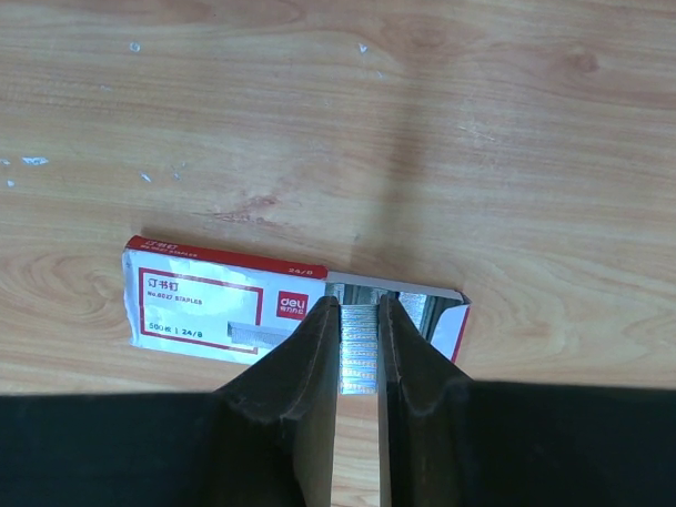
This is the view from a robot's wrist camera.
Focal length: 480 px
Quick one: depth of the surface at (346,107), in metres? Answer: 0.147 m.
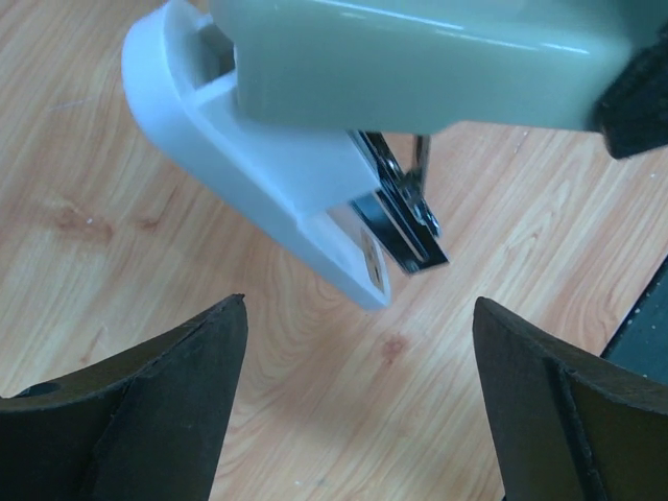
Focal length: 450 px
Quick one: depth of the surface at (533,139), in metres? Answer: 0.237 m.
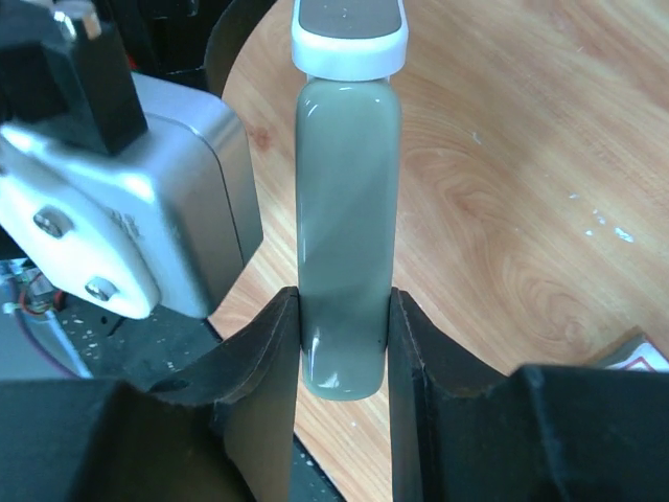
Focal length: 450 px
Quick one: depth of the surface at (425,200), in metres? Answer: 0.233 m.
